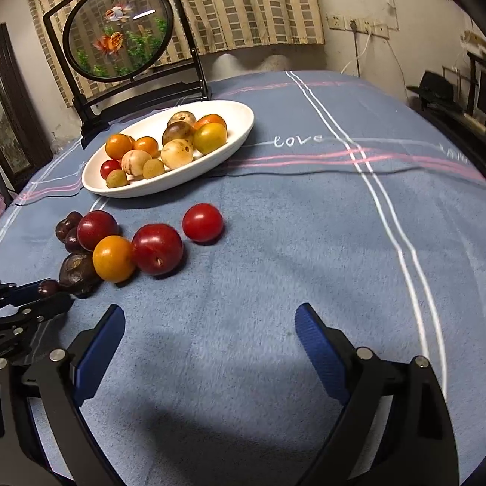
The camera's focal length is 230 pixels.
> For my lab report, what is the width of the small red tomato near [203, 225] in cm? Use a full sentence.
For the small red tomato near [203, 225], the width is 3.1 centimeters.
> Quick check: how far is the tan round fruit near [176, 154] from the white plate near [238, 115] in cm? Use a full sentence.
A straight line from the tan round fruit near [176, 154] to the white plate near [238, 115] would be 13.1 centimeters long.
> Can you tell me which is farther away, the tan round fruit near [176, 154] or the white plate near [238, 115]? Use a full sentence.
Comparing the tan round fruit near [176, 154] with the white plate near [238, 115], the object at greater depth is the white plate.
